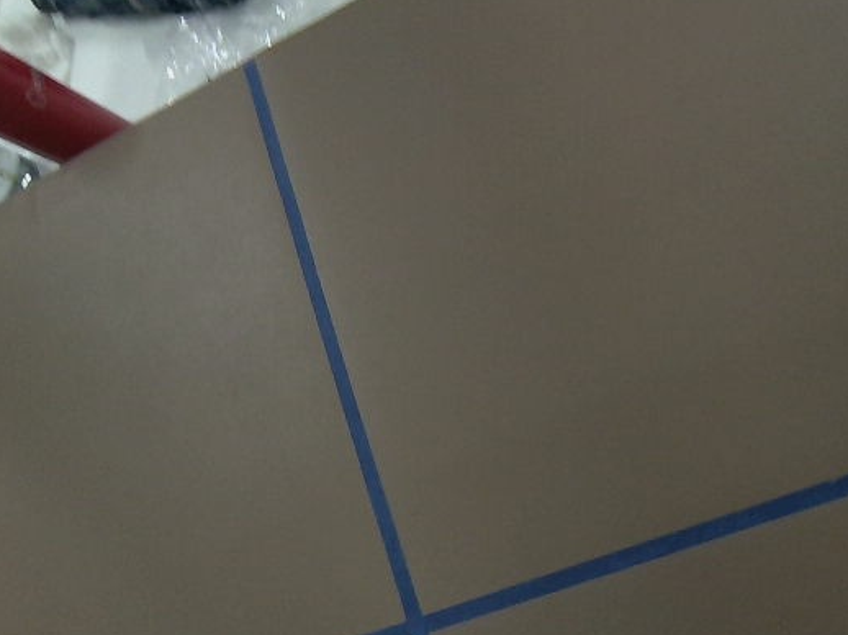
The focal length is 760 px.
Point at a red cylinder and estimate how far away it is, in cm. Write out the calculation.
Pixel: (15, 105)
Edge pixels: (12, 141), (48, 77)
Span in the image = sqrt((48 - 12)^2 + (141 - 77)^2) = 73 px
Physical span: about 5.7 cm
Depth = focal length * physical span / span in the image = 760 * 5.7 / 73 = 59.3 cm
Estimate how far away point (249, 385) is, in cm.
50.8
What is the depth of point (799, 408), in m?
0.384
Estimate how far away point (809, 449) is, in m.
0.380
